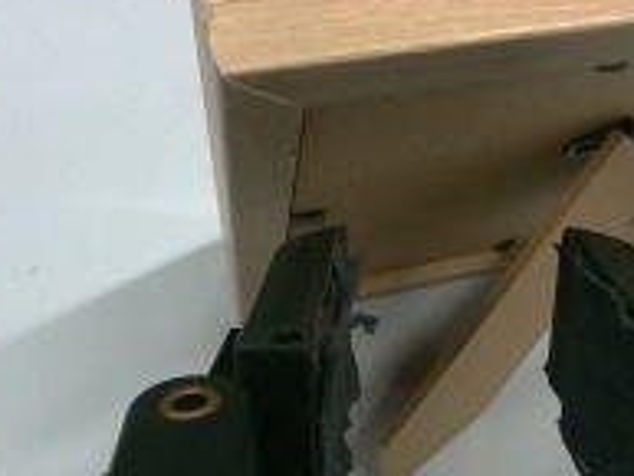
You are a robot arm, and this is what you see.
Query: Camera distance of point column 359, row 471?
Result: Somewhere near 15.7 cm.
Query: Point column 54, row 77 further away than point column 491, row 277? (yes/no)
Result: yes
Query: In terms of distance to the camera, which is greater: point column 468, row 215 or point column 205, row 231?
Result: Point column 205, row 231 is farther.
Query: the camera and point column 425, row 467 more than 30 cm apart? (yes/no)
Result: no
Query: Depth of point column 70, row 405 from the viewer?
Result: 16.9 cm from the camera.
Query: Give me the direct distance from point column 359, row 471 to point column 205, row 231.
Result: It comes to 8.1 cm.
